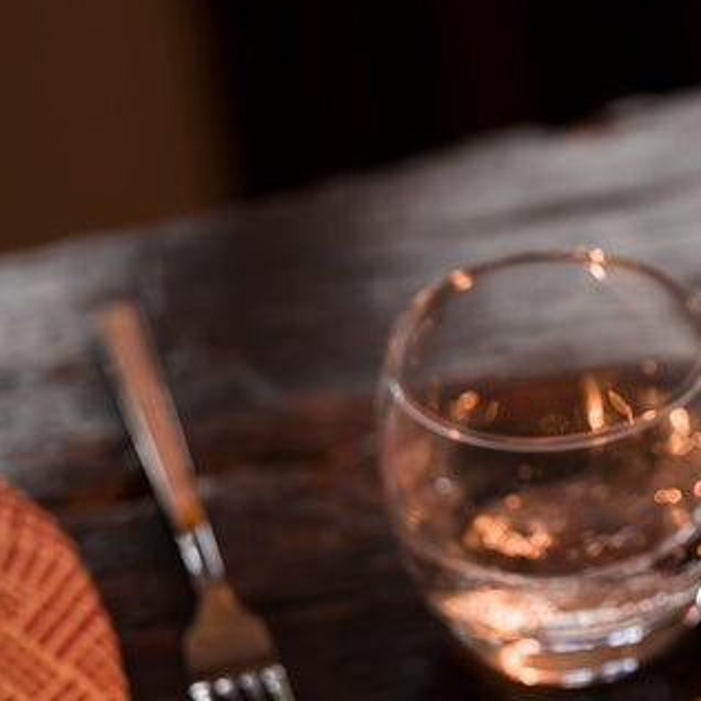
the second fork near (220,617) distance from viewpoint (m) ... 1.020
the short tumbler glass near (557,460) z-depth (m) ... 1.003
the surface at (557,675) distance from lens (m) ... 0.994
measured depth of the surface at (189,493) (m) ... 1.072
